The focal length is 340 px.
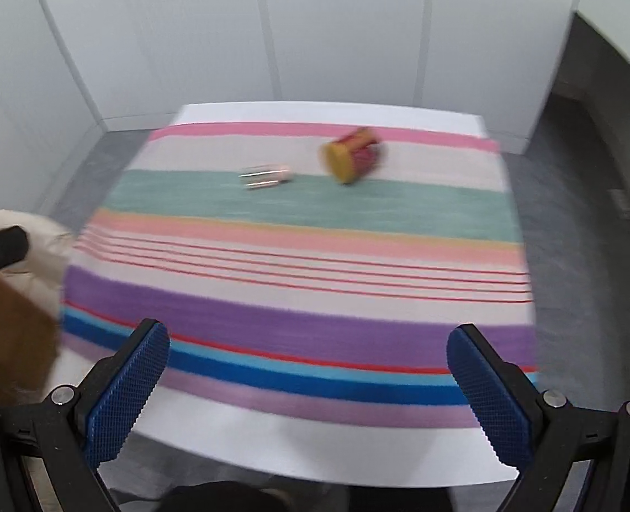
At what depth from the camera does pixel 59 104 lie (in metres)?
0.992

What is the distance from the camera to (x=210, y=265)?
39.6cm

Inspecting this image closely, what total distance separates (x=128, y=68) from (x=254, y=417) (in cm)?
127.9

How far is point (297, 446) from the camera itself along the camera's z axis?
290 millimetres

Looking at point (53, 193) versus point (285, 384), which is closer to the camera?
point (285, 384)

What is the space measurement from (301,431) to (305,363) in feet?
0.230

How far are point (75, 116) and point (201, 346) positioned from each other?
1356 mm

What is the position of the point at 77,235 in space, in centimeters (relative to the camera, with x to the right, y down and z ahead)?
(-86.0, -5.9, 101.7)

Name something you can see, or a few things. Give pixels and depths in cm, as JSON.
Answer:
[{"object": "jar", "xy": [353, 156], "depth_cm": 41.0}, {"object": "bottle", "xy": [265, 176], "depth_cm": 44.1}]

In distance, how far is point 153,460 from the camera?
664 mm

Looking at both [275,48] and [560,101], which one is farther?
[560,101]

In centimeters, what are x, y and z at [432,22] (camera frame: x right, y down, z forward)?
(32.9, -63.1, 73.2)

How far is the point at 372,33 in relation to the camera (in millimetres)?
805

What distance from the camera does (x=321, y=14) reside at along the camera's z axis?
0.776 meters

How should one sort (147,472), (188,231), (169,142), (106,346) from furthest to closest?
(147,472) → (169,142) → (188,231) → (106,346)

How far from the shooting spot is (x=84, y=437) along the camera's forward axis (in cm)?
5.9

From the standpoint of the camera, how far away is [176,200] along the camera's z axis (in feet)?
1.482

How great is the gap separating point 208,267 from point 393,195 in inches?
9.83
